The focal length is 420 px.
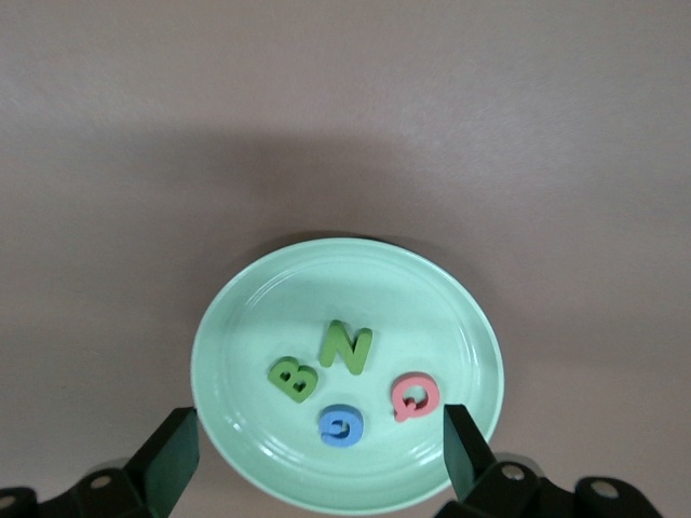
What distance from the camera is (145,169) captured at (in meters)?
0.262

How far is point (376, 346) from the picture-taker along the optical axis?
281 millimetres

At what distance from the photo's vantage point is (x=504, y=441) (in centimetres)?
29.7

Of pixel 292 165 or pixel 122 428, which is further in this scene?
pixel 122 428

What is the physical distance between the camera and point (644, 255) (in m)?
0.257

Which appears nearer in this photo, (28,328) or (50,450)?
(28,328)

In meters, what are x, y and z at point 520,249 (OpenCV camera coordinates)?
(0.108, -0.007, 0.261)

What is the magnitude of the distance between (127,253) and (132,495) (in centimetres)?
21.2

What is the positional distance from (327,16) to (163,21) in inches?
3.75

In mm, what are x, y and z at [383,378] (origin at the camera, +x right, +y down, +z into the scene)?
(25, 81, 286)

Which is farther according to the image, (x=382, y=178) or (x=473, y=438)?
(x=382, y=178)

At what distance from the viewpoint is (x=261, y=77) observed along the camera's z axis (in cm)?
24.4

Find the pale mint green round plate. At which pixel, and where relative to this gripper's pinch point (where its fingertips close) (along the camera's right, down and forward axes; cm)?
(233,323), offset (-6.3, -1.9, 10.7)

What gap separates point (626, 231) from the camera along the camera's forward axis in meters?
0.254

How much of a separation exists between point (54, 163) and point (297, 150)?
0.157 m

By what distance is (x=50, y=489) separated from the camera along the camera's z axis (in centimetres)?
33.5

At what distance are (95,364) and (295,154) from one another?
21.1 centimetres

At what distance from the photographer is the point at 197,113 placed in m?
0.251
